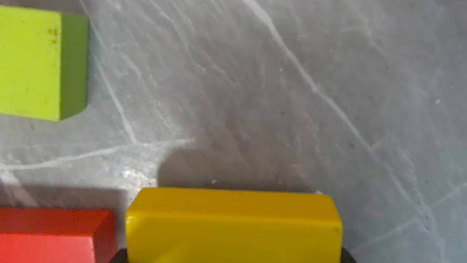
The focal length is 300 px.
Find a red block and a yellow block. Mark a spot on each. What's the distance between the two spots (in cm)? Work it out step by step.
Red block: pixel (6, 261), depth ≈ 9.9 cm
Yellow block: pixel (226, 252), depth ≈ 8.6 cm
Difference in the image plane ≈ 7.3 cm
Depth difference = 9.9 − 8.6 = 1.3 cm
Total distance = √(difference in the image plane² + depth difference²) = √(7.3² + 1.3²) = 7.4 cm
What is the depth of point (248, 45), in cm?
9.7
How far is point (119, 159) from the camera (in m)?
0.106
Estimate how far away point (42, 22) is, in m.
0.086
